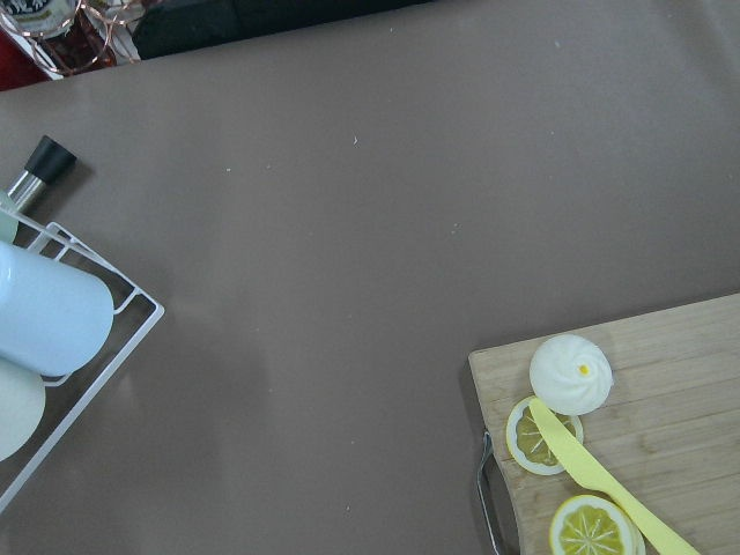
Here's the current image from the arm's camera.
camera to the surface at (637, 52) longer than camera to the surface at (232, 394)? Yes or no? Yes.
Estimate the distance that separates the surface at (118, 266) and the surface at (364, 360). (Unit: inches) Approximately 9.2 inches.
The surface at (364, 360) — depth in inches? Approximately 17.6 inches.
